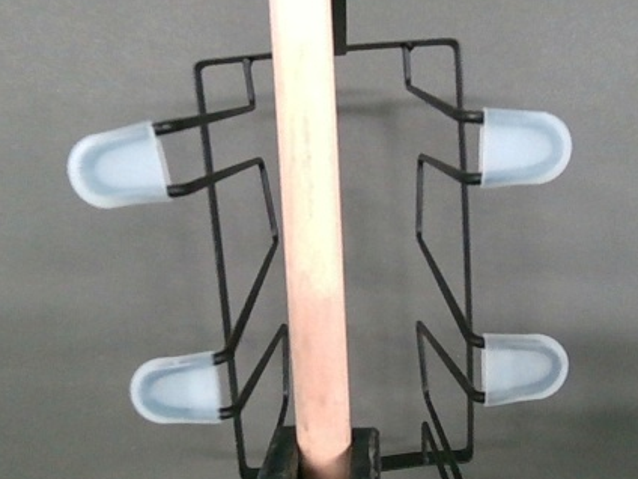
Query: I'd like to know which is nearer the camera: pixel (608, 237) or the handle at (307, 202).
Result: The handle at (307, 202)
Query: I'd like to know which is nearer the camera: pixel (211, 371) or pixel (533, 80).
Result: Pixel (211, 371)
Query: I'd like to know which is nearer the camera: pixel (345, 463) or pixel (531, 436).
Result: Pixel (345, 463)
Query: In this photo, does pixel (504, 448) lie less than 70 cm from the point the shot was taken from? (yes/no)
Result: Yes
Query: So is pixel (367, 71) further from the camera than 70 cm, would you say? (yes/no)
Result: No
